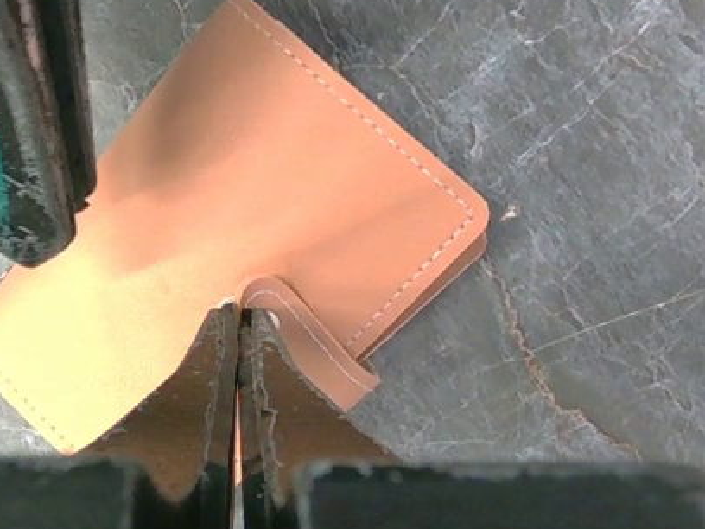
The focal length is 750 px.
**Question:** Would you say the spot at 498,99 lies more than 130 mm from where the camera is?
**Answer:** yes

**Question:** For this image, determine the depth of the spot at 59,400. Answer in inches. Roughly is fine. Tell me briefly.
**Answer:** The camera sees the spot at 59,400 at a depth of 7 in.

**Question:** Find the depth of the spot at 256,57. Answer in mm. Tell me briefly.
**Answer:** From the viewpoint of this photo, the spot at 256,57 is 147 mm away.

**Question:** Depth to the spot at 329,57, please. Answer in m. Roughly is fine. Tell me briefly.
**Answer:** The z-distance from the camera to the spot at 329,57 is 0.17 m.

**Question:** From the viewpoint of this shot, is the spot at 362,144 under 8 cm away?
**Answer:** no

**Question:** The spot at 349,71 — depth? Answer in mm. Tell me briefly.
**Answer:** In camera coordinates, the spot at 349,71 has a depth of 171 mm.

